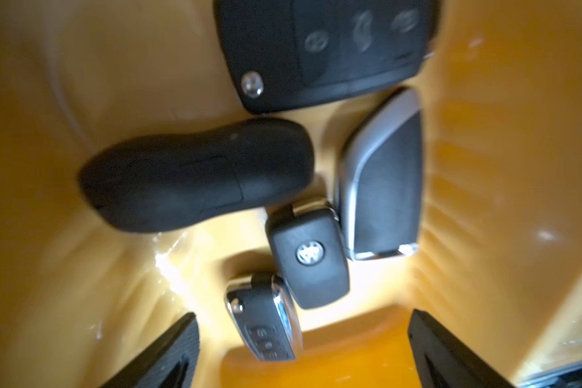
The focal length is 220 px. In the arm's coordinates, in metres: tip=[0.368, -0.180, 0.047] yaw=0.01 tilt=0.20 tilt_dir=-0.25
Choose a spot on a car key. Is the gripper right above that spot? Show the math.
Car key: pixel (259, 303)
Where the gripper would land: (294, 286)
Gap right in the picture: about -0.018 m
Gap up in the picture: about -0.009 m
Picture right, in the arm's axes = (cos(yaw), sin(yaw)) = (cos(0.01), sin(0.01)) = (1.000, 0.010)
Picture up, in the arm's axes = (-sin(yaw), cos(yaw)) = (-0.010, 1.000)
Move = gap right * picture right + gap up * picture up = -0.018 * (1.000, 0.010) + (-0.009) * (-0.010, 1.000) = (-0.018, -0.009) m
Target = tip + move = (0.368, -0.180) + (-0.018, -0.009) = (0.350, -0.189) m
Distance to move = sqrt((-0.018)^2 + (-0.009)^2) = 0.02012 m
Lined up (within 0.02 m)? 0.02012 >= 0.02, so no
